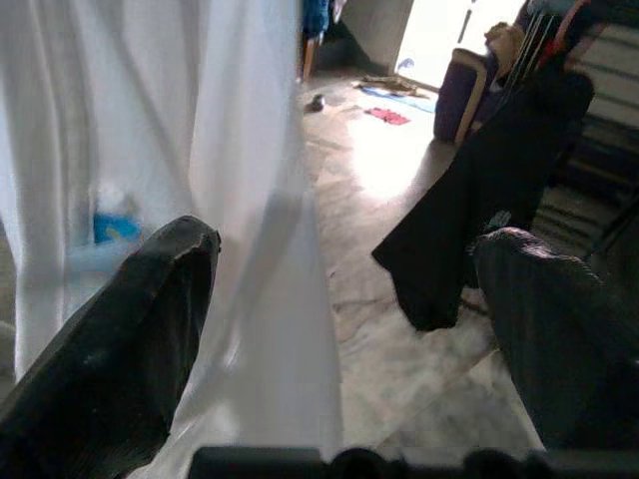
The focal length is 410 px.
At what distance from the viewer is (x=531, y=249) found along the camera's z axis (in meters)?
0.09

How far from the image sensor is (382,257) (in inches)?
25.96

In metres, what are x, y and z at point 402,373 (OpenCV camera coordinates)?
(0.201, 0.345, 0.994)

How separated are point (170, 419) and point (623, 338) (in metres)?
0.08

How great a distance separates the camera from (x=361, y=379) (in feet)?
3.16

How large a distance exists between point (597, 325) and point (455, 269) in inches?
24.57

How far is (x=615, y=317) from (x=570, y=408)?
0.69 inches

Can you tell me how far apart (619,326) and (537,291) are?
0.02m

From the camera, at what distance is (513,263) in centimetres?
8.5

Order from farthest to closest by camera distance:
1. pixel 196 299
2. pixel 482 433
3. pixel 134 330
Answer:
pixel 482 433 → pixel 196 299 → pixel 134 330

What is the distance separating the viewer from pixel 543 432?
0.08 metres

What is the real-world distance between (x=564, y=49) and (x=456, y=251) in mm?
324

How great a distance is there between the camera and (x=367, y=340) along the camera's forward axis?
3.456 ft

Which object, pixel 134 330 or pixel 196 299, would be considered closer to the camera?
pixel 134 330

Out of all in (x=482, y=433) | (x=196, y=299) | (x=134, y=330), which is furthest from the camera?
(x=482, y=433)

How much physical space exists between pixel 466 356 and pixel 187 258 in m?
1.12

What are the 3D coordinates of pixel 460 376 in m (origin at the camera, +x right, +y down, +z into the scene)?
(0.352, 0.360, 1.015)

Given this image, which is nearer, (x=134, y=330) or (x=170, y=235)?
(x=134, y=330)

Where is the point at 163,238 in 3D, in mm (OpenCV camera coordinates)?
(-32, 1, 82)

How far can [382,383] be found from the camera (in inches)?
37.97

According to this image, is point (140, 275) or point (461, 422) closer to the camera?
point (140, 275)

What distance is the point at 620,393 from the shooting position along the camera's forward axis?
0.202ft

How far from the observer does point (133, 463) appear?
0.219 feet
